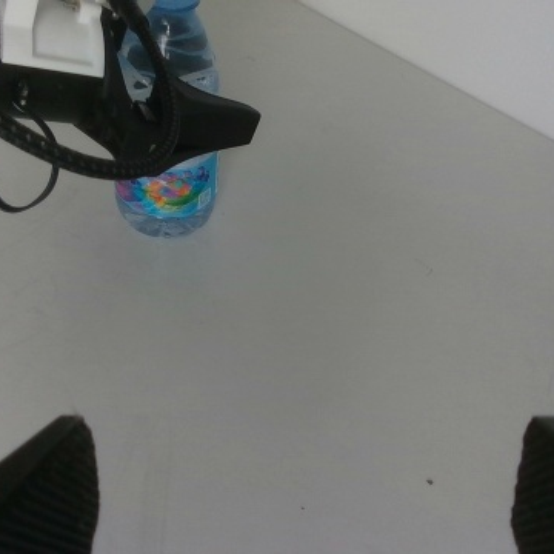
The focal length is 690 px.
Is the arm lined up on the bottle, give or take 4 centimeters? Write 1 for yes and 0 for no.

0

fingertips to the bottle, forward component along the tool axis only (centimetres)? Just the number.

32.1

